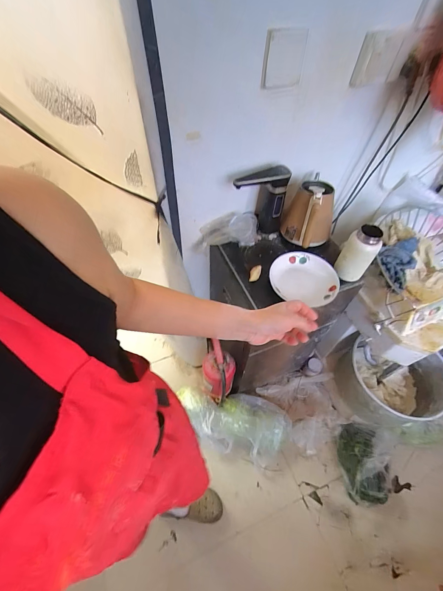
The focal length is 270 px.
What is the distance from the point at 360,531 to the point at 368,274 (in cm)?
102.6

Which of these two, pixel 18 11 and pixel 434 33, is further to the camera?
pixel 434 33

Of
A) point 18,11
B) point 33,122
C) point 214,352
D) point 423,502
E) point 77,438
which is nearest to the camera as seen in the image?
point 77,438

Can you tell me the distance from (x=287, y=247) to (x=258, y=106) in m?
0.356

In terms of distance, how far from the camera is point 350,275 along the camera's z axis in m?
0.725

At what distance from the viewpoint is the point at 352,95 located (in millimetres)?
664

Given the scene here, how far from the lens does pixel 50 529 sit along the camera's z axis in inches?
8.11

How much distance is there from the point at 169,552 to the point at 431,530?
3.318 ft

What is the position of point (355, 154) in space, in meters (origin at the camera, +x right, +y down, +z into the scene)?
(0.408, -0.429, 0.830)

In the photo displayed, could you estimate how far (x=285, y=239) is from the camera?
816 millimetres

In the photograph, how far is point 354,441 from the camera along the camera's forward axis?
1.174 meters

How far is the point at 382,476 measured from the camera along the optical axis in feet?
3.463

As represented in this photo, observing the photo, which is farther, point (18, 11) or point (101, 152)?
point (101, 152)

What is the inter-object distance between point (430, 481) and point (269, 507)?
2.281 ft

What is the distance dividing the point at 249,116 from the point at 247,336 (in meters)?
0.565

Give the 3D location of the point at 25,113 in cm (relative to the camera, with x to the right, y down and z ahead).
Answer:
(-35.8, -33.3, 49.7)

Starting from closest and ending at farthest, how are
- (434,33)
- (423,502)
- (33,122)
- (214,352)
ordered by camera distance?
(33,122), (434,33), (214,352), (423,502)

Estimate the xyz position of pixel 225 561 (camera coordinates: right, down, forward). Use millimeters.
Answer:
(15, 987, 1009)

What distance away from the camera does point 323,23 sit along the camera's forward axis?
1.496 feet

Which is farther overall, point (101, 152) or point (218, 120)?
point (218, 120)

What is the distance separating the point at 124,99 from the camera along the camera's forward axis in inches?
20.20

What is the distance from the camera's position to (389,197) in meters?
1.046

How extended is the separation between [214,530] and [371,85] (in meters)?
1.515
